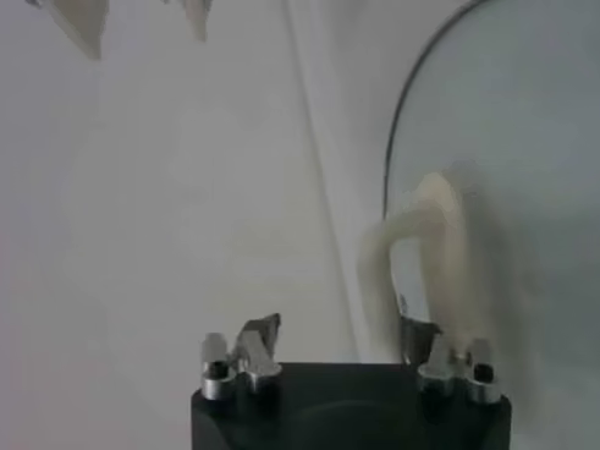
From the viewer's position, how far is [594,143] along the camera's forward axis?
136 millimetres

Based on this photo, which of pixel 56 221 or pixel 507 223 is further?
pixel 56 221

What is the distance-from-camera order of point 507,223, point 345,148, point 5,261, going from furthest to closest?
point 5,261
point 345,148
point 507,223

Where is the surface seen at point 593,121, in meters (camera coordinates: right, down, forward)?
(0.104, -0.037, 0.135)

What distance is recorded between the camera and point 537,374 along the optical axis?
0.190 metres

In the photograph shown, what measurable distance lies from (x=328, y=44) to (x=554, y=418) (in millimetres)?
362

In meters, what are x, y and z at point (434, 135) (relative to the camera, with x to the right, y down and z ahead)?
(0.082, -0.054, 0.239)

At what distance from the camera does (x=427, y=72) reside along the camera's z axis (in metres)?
0.233

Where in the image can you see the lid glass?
(556, 171)

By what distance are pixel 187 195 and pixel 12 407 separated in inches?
13.04

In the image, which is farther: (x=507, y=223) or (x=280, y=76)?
(x=280, y=76)

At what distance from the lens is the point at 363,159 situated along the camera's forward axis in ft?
1.201

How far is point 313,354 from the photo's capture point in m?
0.538

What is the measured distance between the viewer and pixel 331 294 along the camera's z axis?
1.791 ft

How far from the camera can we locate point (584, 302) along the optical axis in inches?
6.04

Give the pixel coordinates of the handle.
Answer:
(422, 246)

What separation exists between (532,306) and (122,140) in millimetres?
522

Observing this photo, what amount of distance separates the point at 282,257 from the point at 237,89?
0.786 feet

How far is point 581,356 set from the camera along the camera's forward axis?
0.160 metres
